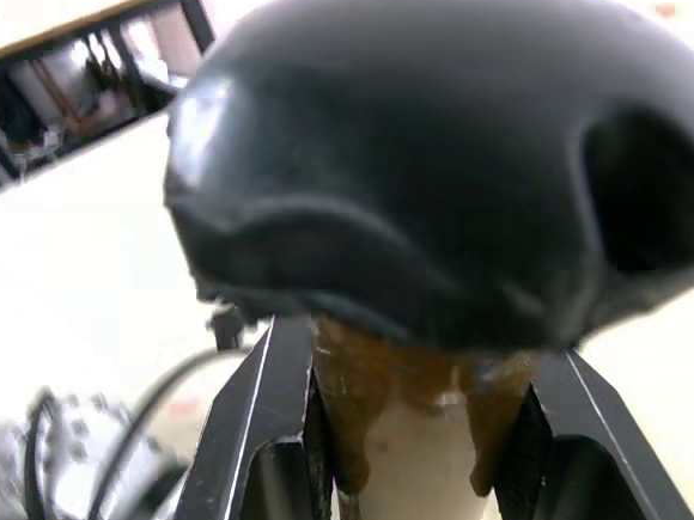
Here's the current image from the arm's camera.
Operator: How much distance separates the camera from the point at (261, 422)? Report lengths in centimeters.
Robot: ~5.9 cm
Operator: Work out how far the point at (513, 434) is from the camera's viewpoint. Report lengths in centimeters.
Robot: ~6.5 cm
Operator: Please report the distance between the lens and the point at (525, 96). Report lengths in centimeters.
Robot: ~4.8 cm
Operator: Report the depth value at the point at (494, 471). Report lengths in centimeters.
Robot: ~6.8 cm
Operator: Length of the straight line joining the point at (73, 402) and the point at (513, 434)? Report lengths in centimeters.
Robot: ~24.4 cm
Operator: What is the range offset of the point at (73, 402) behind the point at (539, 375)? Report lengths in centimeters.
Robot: ~17.3 cm
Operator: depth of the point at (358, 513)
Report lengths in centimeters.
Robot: ~7.3 cm
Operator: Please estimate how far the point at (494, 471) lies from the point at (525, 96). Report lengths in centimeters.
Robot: ~5.2 cm
